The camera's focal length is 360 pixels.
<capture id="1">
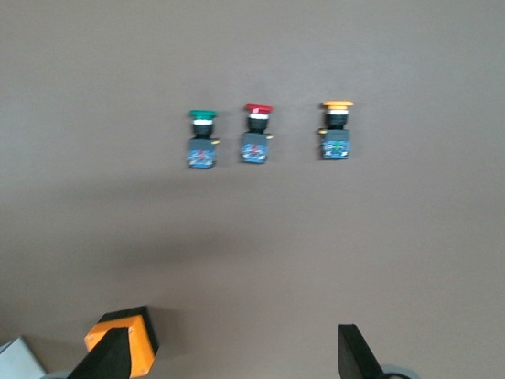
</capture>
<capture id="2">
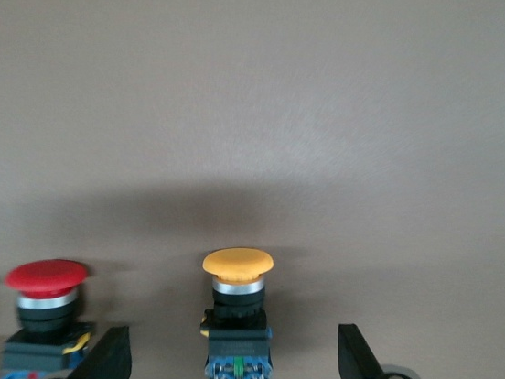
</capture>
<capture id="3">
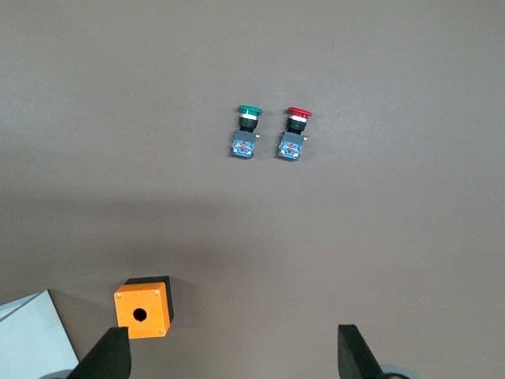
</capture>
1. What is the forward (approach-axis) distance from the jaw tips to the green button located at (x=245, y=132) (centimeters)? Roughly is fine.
40 centimetres
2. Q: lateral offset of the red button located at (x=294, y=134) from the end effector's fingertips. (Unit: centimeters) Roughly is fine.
7 centimetres to the right
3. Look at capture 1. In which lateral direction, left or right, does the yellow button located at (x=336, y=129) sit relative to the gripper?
right
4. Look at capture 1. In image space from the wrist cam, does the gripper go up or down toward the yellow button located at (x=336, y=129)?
up
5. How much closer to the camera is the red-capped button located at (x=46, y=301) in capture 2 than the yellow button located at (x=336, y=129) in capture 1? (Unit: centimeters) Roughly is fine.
29 centimetres
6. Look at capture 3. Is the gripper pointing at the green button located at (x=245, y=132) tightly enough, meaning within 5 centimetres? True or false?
false
